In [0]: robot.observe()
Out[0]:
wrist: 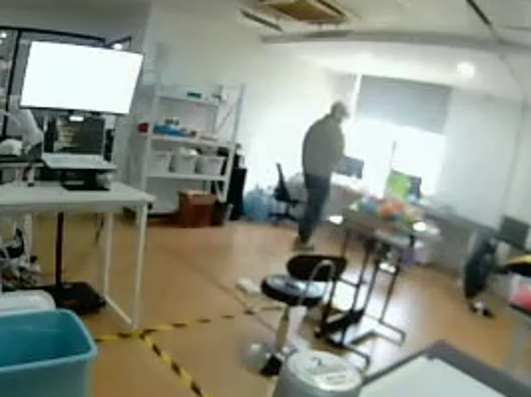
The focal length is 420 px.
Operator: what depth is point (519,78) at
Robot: 3.85m
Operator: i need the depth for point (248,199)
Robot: 5.51m
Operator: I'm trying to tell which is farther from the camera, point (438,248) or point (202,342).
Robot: Point (438,248)
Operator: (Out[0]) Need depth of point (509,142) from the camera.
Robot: 4.31m
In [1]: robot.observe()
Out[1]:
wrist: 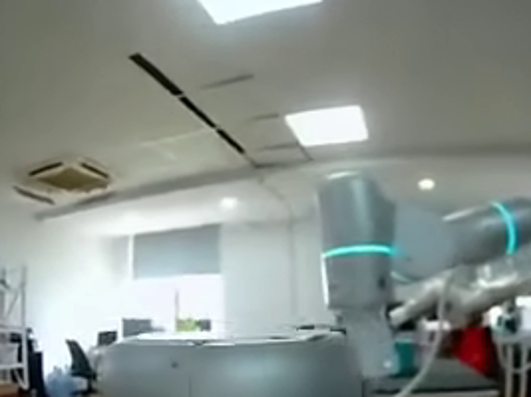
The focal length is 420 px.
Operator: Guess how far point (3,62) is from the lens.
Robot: 2.22m
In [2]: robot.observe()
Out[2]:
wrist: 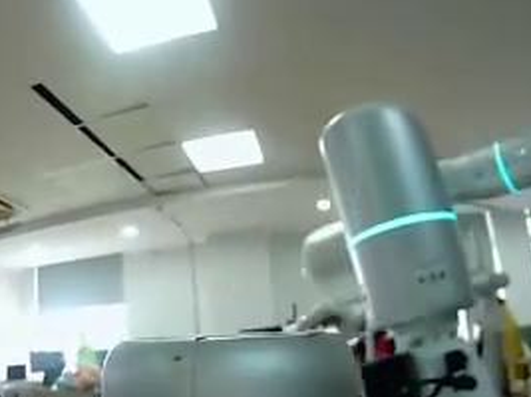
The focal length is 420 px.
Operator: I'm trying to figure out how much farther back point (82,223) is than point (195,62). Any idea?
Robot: 1.96m
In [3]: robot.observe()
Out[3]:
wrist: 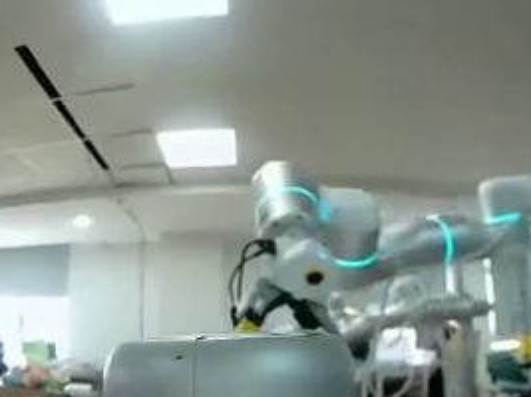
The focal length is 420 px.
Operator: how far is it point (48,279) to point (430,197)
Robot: 4.47m
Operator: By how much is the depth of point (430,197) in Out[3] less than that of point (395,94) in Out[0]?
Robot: 1.14m
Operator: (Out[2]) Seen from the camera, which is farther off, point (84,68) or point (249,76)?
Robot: Point (249,76)
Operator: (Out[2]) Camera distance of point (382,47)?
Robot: 2.48m
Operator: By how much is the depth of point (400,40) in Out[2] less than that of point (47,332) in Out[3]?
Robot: 1.93m
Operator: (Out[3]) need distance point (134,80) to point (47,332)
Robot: 3.42m
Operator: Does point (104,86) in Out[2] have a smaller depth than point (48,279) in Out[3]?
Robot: Yes
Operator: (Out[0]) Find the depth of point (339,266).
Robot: 1.92m
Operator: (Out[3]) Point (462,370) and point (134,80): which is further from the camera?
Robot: Point (134,80)
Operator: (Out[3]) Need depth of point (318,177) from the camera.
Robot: 4.09m
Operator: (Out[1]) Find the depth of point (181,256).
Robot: 5.44m
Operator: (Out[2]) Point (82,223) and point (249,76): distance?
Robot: 2.81m
